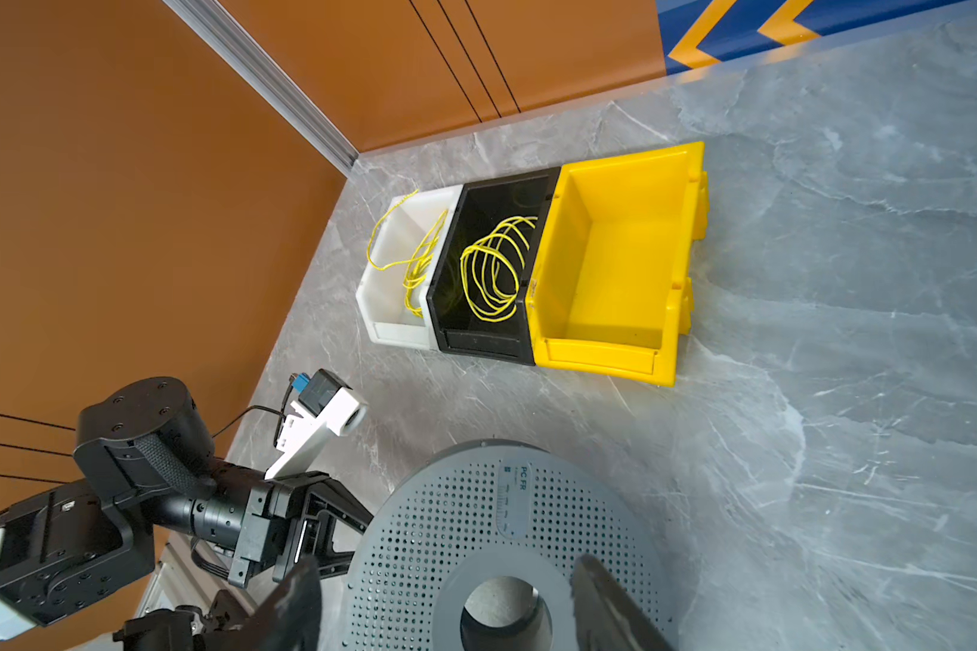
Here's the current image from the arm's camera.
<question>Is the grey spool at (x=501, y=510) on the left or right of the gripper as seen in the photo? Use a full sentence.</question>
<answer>To grasp the grey spool at (x=501, y=510), the jaws have to slide right.</answer>
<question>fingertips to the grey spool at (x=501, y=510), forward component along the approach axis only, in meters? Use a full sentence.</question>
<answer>Along the tool axis, the grey spool at (x=501, y=510) sits beyond the tool tip by 0.110 meters.</answer>
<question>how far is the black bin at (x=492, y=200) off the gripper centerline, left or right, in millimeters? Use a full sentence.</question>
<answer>Laterally, the black bin at (x=492, y=200) lies away from the gripper tips by 60 millimeters right.</answer>
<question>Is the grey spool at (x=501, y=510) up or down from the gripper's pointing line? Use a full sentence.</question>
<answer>To aim directly at the grey spool at (x=501, y=510), the end effector must shift, in its own frame, down.</answer>
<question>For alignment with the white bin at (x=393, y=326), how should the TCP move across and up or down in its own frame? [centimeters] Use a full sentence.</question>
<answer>Aligning the claw with the white bin at (x=393, y=326) in the gripper frame takes 6.0 centimeters left and 12.0 centimeters down.</answer>
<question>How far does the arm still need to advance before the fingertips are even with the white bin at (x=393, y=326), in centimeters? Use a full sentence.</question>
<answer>The white bin at (x=393, y=326) lies ahead of the gripper tips, along the gripper axis, by 40.2 centimeters.</answer>
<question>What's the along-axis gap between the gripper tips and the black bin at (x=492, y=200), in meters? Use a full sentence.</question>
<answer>The along-axis distance from the fingertips to the black bin at (x=492, y=200) works out to 0.423 meters.</answer>
